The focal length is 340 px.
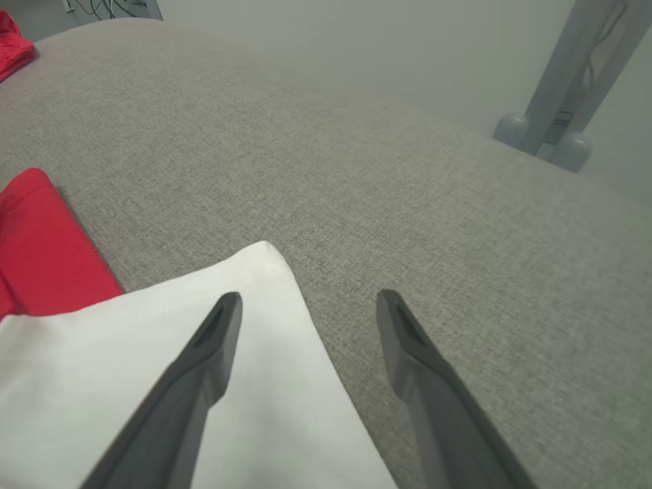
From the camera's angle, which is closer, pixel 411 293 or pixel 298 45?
pixel 411 293

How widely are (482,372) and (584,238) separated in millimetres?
95

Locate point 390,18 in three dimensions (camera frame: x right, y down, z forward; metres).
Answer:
(0.089, -0.317, 0.495)

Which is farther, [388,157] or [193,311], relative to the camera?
[388,157]

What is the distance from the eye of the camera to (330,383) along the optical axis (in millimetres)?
113

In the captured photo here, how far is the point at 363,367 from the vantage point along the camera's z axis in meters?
0.118

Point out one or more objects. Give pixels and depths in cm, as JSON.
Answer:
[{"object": "white panel", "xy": [110, 381], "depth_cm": 10.9}]

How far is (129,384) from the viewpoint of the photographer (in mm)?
108

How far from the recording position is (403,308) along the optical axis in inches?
3.70

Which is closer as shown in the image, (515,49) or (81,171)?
(81,171)

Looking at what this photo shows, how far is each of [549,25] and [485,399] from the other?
43.6 centimetres

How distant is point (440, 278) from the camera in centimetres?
14.5

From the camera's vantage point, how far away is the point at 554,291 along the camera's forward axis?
0.142 metres

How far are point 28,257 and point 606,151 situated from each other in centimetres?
56.0

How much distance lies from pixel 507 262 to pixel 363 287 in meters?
0.066

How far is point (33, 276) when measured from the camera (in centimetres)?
13.7

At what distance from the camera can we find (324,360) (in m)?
0.118

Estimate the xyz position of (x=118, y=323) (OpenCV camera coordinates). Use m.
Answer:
(-0.081, 0.031, 0.123)
